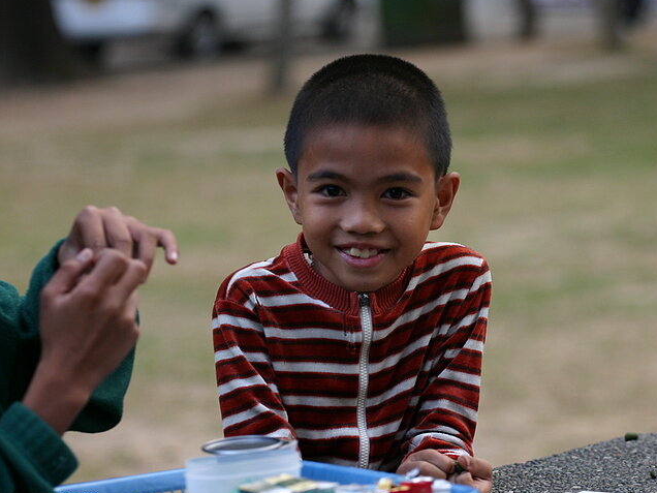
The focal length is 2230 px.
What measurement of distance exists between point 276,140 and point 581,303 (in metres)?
9.54

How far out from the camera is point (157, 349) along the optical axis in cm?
1130

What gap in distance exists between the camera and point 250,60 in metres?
33.4

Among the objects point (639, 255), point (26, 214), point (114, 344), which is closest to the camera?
point (114, 344)

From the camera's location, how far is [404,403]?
4575 millimetres

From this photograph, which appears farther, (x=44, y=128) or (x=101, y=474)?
(x=44, y=128)

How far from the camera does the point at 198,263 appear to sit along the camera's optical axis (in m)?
14.0

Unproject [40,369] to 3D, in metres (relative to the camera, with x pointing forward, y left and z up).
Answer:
(3.29, 0.42, -0.18)

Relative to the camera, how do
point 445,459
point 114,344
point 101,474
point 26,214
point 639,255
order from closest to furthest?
point 114,344
point 445,459
point 101,474
point 639,255
point 26,214

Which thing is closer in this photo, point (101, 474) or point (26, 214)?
point (101, 474)

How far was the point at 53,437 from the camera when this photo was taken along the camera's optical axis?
126 inches

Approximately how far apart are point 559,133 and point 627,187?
4.19 m

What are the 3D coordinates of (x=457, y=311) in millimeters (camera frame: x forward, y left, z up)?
(4636, -268, -136)

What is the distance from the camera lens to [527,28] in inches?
1423

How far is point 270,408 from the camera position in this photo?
4.38 m

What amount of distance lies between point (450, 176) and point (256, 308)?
1.69ft

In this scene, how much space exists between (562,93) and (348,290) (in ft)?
68.0

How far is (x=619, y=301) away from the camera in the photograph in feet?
41.0

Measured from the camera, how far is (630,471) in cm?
550

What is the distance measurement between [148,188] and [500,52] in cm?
1464

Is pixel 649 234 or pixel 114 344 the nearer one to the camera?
pixel 114 344

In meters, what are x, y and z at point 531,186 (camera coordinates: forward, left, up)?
(17.65, -1.61, 0.48)

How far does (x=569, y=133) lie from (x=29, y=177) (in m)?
5.23
